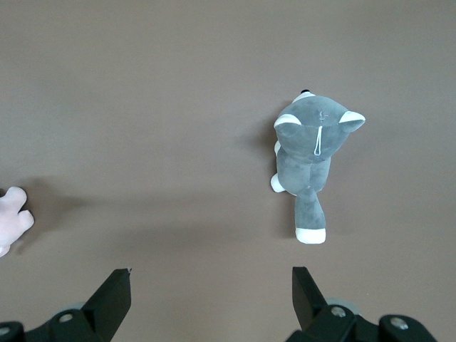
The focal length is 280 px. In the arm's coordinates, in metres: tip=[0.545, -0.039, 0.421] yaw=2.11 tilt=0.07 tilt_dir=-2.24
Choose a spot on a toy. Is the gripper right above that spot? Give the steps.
Toy: at (314, 126)
Where the gripper would land: (227, 190)
Gap right in the picture ≈ 0.139 m
Gap up in the picture ≈ 0.115 m
Picture right, in the arm's axes = (cos(yaw), sin(yaw)) = (cos(2.11), sin(2.11)) = (-0.513, 0.858)
Picture up, in the arm's axes = (-sin(yaw), cos(yaw)) = (-0.858, -0.513)
Move = gap right × picture right + gap up × picture up = 0.139 × (-0.513, 0.858) + 0.115 × (-0.858, -0.513) = (-0.170, 0.060) m
Target = tip + move = (0.545, -0.039) + (-0.170, 0.060) = (0.375, 0.021) m
Distance to move = √((-0.170)² + 0.060²) = 0.180 m
Lined up (within 0.02 m)? 0.180 ≥ 0.02, so no
